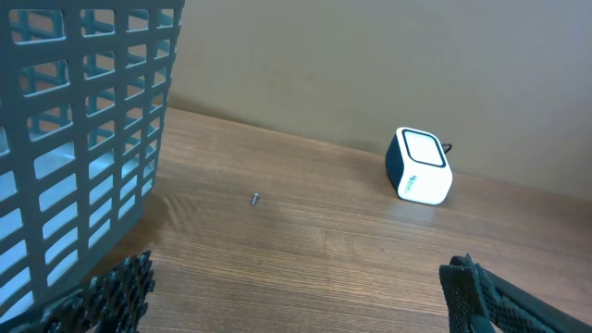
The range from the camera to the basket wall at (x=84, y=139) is 0.176m.
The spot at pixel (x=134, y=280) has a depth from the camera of 0.089m.
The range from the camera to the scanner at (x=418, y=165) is 0.492m.
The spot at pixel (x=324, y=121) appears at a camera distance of 0.621m.
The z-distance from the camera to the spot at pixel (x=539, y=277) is 0.416m.
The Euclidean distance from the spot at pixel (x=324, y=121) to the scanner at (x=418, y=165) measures 0.213m.
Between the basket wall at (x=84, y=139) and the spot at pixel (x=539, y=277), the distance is 0.552m.
